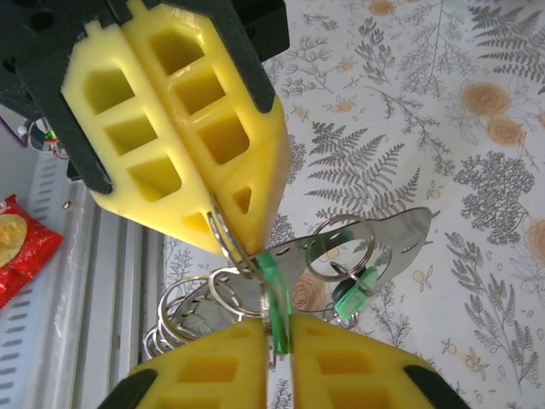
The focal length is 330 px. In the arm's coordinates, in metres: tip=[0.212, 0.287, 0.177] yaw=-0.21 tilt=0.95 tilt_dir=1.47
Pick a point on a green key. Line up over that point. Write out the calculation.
Green key: at (274, 282)
Going straight down, the gripper lands at: (311, 364)
Offset right in the image ≈ 0.001 m
Offset up in the image ≈ 0.009 m
Image right, in the arm's axes = (cos(yaw), sin(yaw)) = (cos(-0.21), sin(-0.21)) = (0.978, -0.208)
Image up, in the arm's axes = (-sin(yaw), cos(yaw)) = (0.208, 0.978)
Move = offset right · image right + offset up · image up = 0.001 · (0.978, -0.208) + 0.009 · (0.208, 0.978) = (0.003, 0.009) m
New position = tip + move = (0.212, 0.287) + (0.003, 0.009) = (0.215, 0.296) m
Distance to move = √(0.003² + 0.009²) = 0.009 m
Lined up before moving (within 0.02 m)? 0.009 < 0.02, so yes
